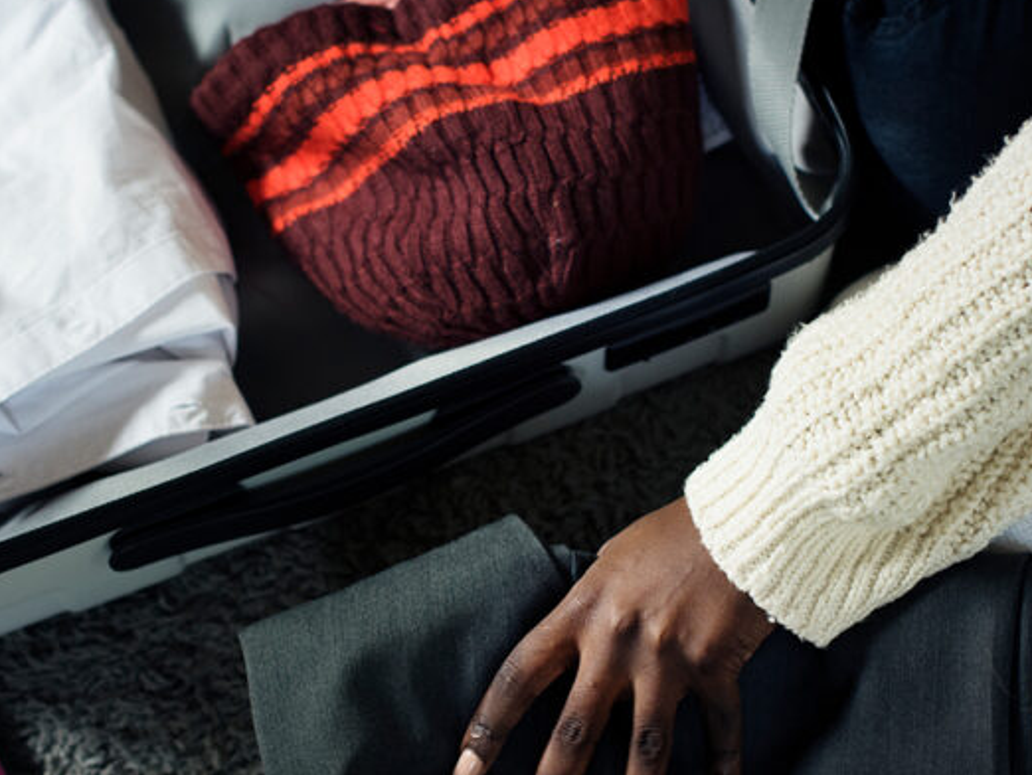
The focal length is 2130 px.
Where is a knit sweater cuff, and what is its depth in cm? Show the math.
Pixel: (793, 538)
Opposite edges: (702, 463), (876, 605)
Size in pixels = sqrt((876 - 702)^2 + (605 - 463)^2) = 225 px
Actual size: about 9.2 cm
Distance = focal length * actual size / size in pixels = 2130 * 9.2 / 225 = 87.1 cm
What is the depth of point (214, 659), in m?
1.081
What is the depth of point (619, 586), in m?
0.909
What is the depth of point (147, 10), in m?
1.112
